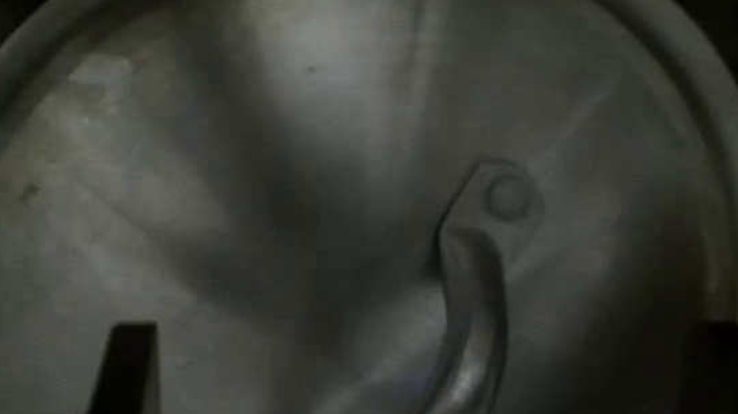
1. Range to the lid at (x=203, y=156) in metres? Roughly is fine. Just the number.
0.20
2. Report the depth value at the spot at (x=284, y=265). (in metres) Roughly is fine. Just the number.
0.21
3. how far away is the spot at (x=137, y=302) from the lid at (x=203, y=156)
(in metres) Roughly is fine. Just the number.
0.04
4. Is the spot at (x=176, y=79) more in the foreground than the spot at (x=610, y=360)? (Y/N)
Y
5. How far back from the lens is the spot at (x=137, y=302) in metres? Roughly is fine. Just the number.
0.21
6. how far the spot at (x=653, y=254) from the spot at (x=176, y=79)
(in metres) Roughly is fine. Just the number.
0.11
7. Would the spot at (x=669, y=44) be more than 0.4 metres from the camera in this shot? (Y/N)
N
8. Can you measure the spot at (x=284, y=265) to the spot at (x=716, y=7) in metres? Roughly is fine. Just the number.
0.11
